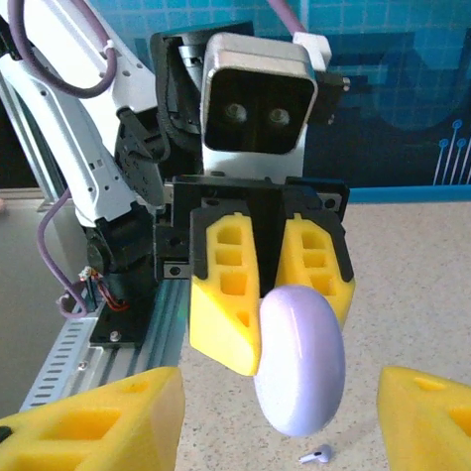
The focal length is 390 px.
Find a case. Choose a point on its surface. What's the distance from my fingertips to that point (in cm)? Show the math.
Where the fingertips would meet: pixel (279, 386), depth ≈ 9.3 cm
Case: pixel (301, 363), depth ≈ 11.0 cm
Ahead = object depth − fingertip depth = 11.0 − 9.3 = 1.7 cm
Right of the fingertips ≈ 0.7 cm
Down from the fingertips ≈ 0.0 cm
Distance = √(ahead² + right² + down²) = √(1.7² + 0.7² + 0.0²) = 1.8 cm
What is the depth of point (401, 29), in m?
0.667
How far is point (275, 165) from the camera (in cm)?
20.0
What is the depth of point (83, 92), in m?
0.270
